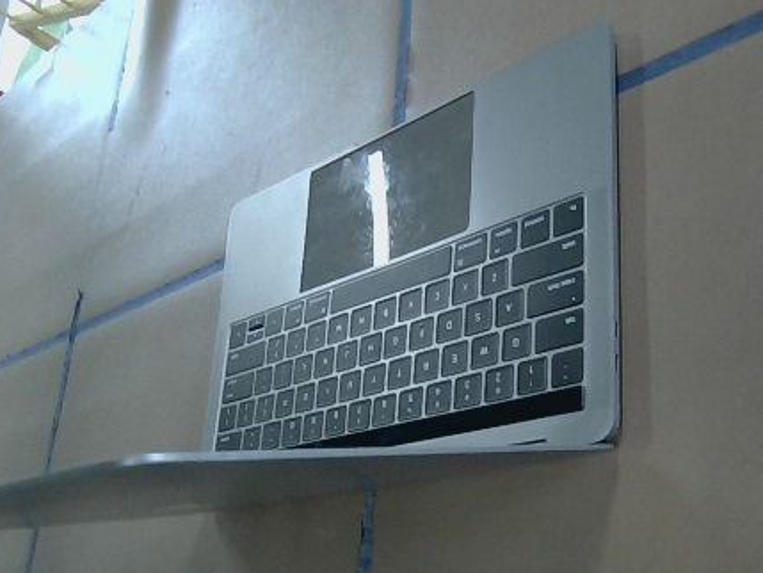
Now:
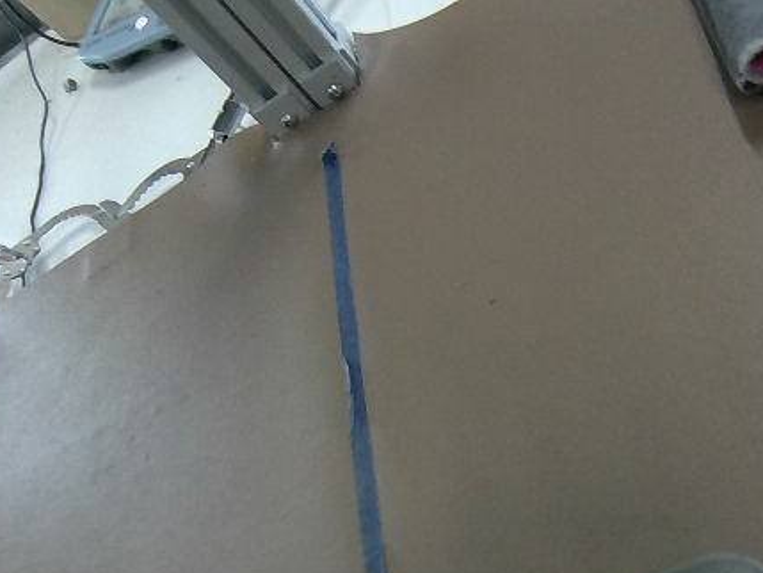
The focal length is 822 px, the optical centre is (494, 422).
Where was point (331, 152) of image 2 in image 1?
out of view
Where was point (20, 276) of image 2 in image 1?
out of view
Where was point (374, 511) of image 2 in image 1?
[407, 28]
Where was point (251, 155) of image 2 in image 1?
out of view
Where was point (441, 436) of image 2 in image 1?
out of view
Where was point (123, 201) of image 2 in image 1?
out of view
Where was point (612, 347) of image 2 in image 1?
out of view
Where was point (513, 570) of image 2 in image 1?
[472, 53]
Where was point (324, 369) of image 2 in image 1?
out of view
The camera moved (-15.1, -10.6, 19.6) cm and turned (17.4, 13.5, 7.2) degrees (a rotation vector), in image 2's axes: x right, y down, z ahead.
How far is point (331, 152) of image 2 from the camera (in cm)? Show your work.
In image 1: out of view, so can't triangulate
Estimated depth ~ 46.0 cm
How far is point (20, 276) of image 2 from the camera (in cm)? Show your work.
In image 1: out of view, so can't triangulate
Estimated depth ~ 79.6 cm
